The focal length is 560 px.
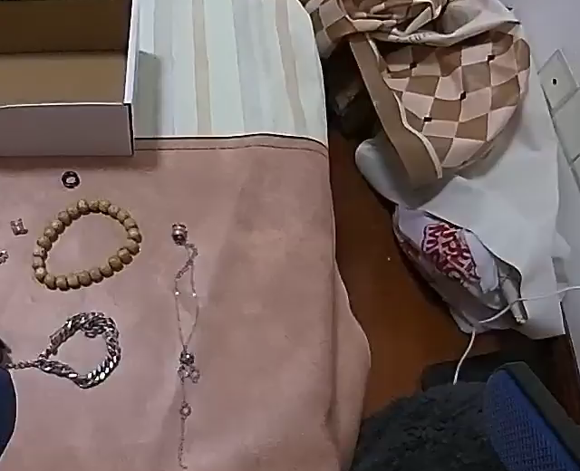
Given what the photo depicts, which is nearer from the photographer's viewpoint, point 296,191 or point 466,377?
point 296,191

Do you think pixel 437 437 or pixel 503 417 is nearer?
pixel 503 417

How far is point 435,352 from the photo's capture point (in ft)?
2.900

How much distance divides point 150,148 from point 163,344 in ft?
0.532

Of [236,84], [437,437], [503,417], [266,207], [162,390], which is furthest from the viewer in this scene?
[236,84]

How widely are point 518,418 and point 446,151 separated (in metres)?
0.736

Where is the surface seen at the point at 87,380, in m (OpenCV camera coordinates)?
(-0.137, 0.101, 0.357)

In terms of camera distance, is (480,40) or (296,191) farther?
(480,40)

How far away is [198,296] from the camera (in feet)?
1.311

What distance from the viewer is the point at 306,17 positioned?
0.539 m

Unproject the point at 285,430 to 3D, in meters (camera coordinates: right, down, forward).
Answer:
(-0.002, 0.135, 0.372)

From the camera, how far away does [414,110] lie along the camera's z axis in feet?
2.715

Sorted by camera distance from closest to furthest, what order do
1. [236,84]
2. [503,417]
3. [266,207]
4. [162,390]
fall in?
[503,417] < [162,390] < [266,207] < [236,84]

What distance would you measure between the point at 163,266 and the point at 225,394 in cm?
10.4

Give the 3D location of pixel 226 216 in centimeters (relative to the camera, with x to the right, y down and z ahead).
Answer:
(-4.9, -1.5, 43.0)

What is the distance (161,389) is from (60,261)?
12.1 cm

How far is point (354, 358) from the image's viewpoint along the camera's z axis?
1.415 feet

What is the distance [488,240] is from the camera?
757 millimetres

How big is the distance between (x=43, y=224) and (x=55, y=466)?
0.181 m

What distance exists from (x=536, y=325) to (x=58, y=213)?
2.199 feet

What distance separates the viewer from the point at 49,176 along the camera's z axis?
0.413 metres

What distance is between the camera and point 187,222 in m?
0.421

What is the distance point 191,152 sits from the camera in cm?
44.7
